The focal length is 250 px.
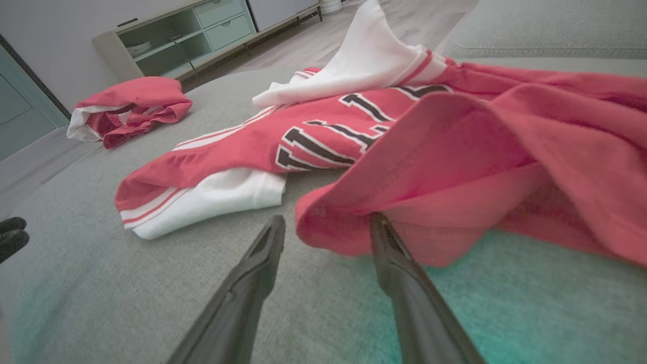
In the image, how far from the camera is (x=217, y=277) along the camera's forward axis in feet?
0.470

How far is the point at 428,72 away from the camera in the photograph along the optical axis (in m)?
0.158

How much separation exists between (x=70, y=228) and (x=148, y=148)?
124 millimetres

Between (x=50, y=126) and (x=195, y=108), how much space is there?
9.761 feet

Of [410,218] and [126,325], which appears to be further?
[126,325]

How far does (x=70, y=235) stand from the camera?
23.2cm

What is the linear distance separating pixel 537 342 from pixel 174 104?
419 millimetres

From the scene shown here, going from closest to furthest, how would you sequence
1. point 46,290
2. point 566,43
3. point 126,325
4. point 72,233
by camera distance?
1. point 126,325
2. point 46,290
3. point 72,233
4. point 566,43

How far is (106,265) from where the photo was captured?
18.4 centimetres

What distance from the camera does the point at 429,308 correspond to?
64 millimetres

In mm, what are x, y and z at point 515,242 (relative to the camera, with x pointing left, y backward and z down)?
(-82, -106, 17)

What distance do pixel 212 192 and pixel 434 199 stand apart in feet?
0.436

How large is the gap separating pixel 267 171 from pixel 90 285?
157 millimetres

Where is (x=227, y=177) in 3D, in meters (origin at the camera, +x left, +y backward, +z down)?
(0.064, -0.164, -0.017)

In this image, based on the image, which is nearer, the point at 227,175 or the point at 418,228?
the point at 418,228

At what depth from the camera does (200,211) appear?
16.3 centimetres

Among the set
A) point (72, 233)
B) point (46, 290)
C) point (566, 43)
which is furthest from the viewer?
point (566, 43)

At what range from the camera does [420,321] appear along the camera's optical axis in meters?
0.063

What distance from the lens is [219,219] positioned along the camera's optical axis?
0.175 metres

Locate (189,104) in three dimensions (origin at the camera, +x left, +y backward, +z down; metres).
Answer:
(0.191, -0.349, -0.139)

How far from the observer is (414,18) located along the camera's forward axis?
6.525 ft

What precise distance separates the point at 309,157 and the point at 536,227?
113mm

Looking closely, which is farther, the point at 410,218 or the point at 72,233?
the point at 72,233
